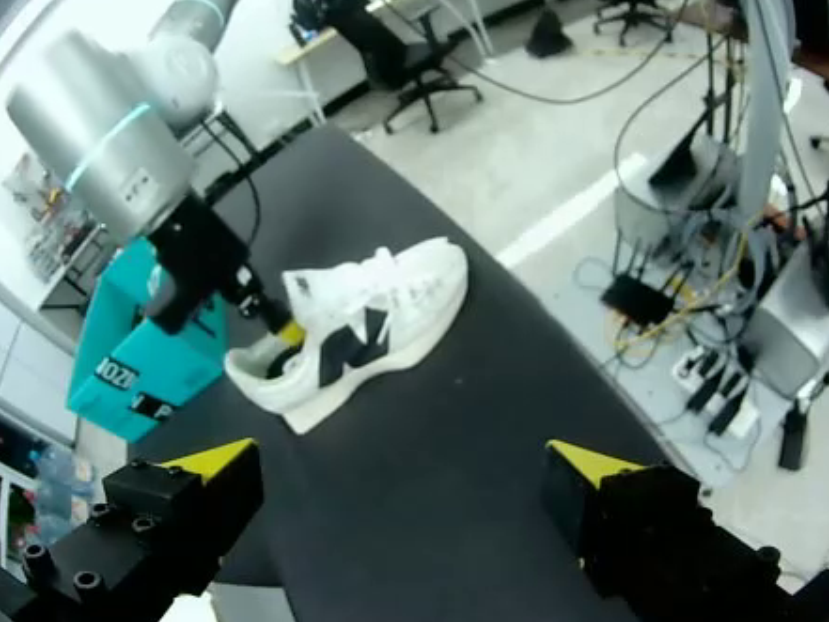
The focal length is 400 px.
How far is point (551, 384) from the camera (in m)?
0.351
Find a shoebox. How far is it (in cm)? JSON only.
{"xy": [136, 371], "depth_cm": 49.0}
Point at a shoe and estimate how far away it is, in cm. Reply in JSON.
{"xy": [375, 314], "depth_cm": 39.3}
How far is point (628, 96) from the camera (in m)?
1.731
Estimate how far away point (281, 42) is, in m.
2.585
